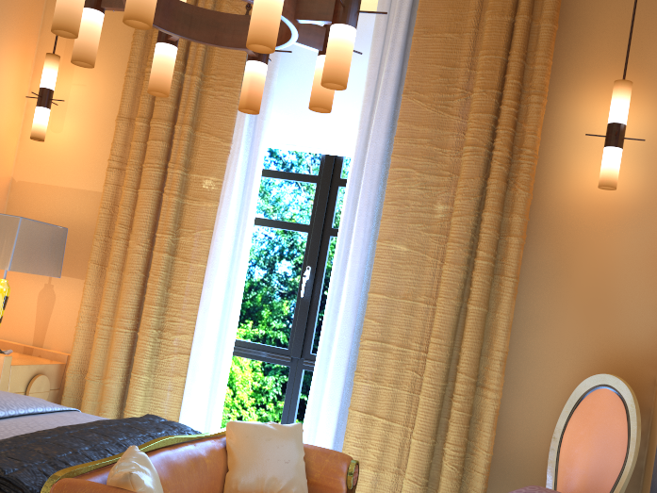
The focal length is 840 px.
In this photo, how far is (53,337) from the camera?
504 cm

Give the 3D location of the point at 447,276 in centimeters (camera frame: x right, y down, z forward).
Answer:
(60, 15, 427)

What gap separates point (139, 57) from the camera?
4.91m

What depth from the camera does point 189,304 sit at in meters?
4.68

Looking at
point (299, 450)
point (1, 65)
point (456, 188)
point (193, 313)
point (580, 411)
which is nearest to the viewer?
point (299, 450)

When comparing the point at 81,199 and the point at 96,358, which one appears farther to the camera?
the point at 81,199

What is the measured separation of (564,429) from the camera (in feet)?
13.6

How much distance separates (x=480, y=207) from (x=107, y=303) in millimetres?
2144

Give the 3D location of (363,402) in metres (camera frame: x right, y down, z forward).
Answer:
(0.18, 0.81, 4.38)

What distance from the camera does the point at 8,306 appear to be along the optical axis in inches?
203

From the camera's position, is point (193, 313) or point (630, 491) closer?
point (630, 491)

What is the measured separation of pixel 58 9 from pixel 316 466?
7.03ft

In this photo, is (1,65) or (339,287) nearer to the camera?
(339,287)

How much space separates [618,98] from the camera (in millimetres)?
4143

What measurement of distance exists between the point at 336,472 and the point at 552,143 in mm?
2064

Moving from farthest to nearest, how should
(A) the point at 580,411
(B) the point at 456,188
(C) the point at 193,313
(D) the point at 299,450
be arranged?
(C) the point at 193,313
(B) the point at 456,188
(A) the point at 580,411
(D) the point at 299,450

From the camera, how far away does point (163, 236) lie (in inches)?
185

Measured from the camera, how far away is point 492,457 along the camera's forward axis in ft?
14.2

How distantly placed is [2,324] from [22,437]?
99.0 inches

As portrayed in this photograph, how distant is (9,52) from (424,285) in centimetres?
291

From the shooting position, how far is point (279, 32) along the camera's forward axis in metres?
3.08

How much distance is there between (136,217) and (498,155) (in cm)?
204

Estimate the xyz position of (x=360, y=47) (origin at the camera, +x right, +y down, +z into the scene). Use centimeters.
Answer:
(19, -118, 499)
